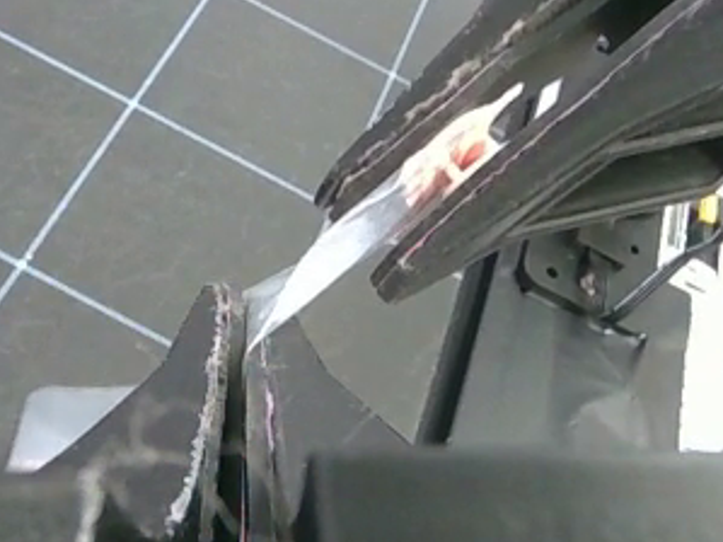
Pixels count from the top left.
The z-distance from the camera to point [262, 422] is 3.7 inches.
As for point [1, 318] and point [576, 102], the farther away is point [1, 318].
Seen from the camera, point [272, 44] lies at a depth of 19.4 inches.
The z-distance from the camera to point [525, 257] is 18.4 inches.
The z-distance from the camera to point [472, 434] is 16.5 inches.
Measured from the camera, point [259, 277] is 16.5 inches away.
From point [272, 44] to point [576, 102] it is 14.7 inches.
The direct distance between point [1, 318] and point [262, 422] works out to 11.8 inches.
